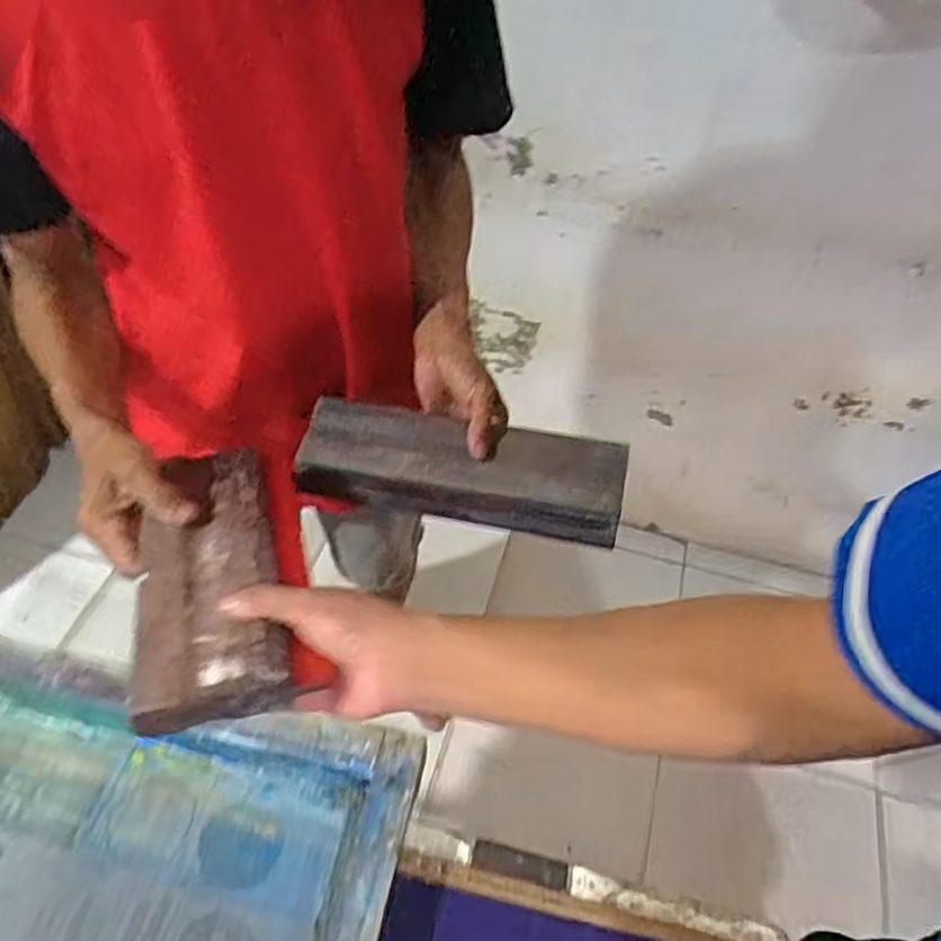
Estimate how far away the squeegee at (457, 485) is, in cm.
71.2
